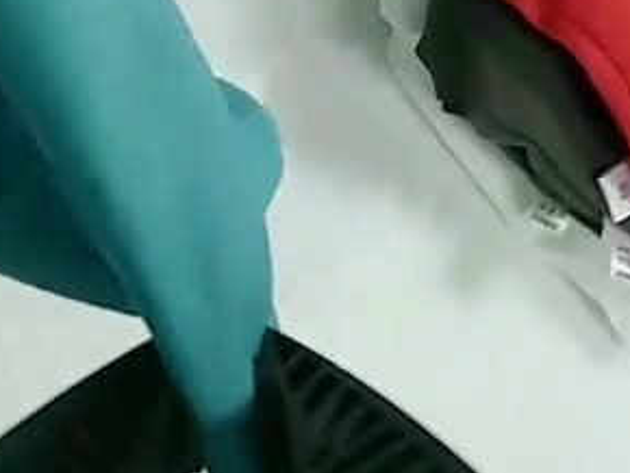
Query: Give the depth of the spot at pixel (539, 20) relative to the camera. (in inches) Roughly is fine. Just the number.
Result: 9
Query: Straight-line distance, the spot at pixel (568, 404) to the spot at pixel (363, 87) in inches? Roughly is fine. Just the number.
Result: 4
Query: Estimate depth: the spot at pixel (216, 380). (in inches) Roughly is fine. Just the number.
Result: 5
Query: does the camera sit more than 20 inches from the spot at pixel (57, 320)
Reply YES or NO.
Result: NO
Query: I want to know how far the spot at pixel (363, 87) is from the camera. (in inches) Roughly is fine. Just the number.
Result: 10
